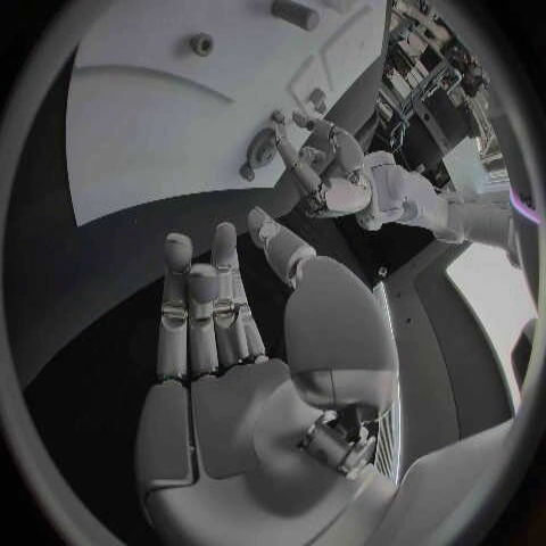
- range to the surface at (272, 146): 211 millimeters.
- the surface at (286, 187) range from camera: 472 millimeters.
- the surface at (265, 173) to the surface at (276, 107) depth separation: 134 millimeters.
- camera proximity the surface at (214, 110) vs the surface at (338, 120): The surface at (214, 110).
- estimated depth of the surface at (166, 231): 207 millimeters.
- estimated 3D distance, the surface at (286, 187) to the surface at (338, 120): 235 millimeters.
